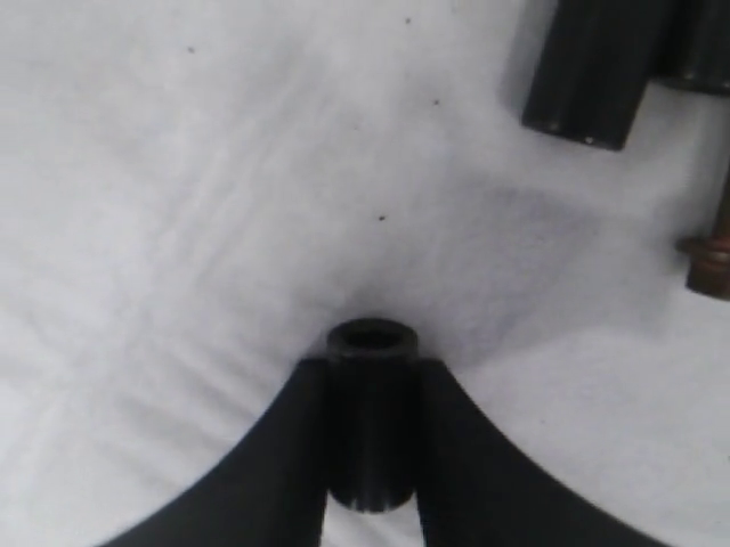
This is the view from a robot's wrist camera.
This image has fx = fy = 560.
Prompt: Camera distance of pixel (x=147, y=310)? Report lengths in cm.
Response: 11.0 centimeters

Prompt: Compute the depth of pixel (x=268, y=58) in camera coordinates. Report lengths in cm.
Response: 9.8 centimeters

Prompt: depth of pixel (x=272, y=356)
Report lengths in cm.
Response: 11.4 centimeters

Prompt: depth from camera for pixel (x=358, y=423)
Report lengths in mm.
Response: 101 millimeters

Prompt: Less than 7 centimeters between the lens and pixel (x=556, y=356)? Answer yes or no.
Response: no

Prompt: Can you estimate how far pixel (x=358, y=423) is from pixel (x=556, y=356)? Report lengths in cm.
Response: 4.5 centimeters

